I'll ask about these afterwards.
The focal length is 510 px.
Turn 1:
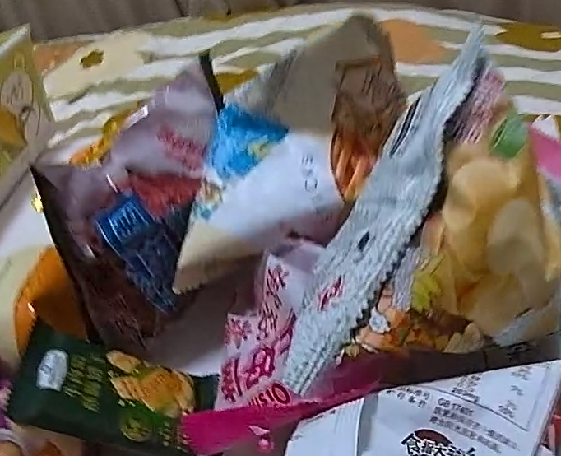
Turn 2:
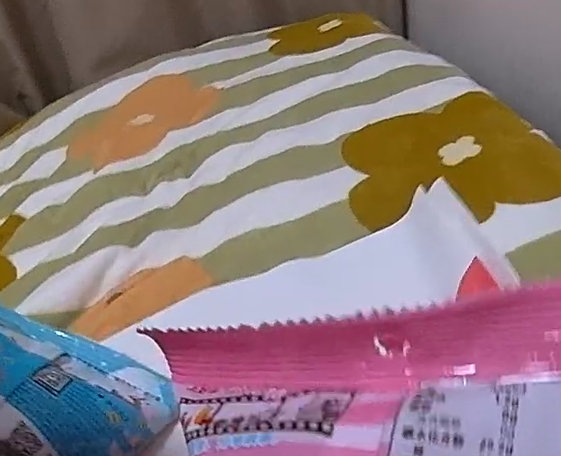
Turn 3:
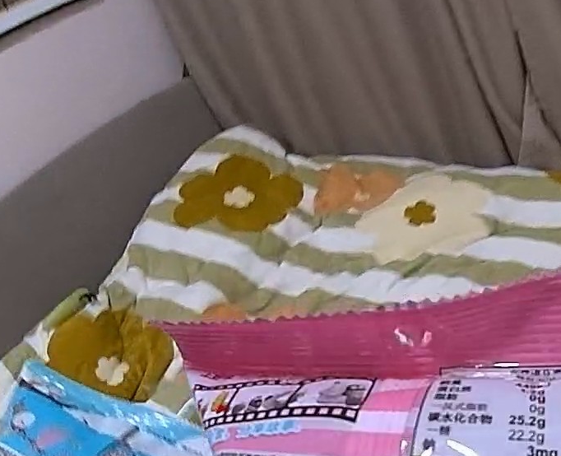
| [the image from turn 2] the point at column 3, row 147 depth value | 893 millimeters. |
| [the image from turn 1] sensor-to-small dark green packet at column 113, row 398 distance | 195 millimeters. |
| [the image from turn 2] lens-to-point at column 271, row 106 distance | 715 millimeters. |
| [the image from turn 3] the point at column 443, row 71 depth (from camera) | 1132 millimeters. |
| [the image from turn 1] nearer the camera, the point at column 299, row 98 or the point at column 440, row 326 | The point at column 440, row 326. |
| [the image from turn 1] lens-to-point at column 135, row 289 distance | 217 millimeters. |
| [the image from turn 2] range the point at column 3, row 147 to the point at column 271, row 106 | 563 millimeters. |
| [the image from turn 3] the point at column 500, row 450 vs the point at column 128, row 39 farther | The point at column 128, row 39. |
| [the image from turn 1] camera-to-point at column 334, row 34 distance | 192 millimeters. |
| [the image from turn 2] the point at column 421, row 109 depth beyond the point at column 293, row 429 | 520 millimeters. |
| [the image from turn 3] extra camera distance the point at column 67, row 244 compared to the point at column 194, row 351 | 1027 millimeters. |
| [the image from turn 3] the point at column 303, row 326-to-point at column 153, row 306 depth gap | 846 millimeters. |
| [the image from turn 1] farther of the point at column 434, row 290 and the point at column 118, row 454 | The point at column 118, row 454. |
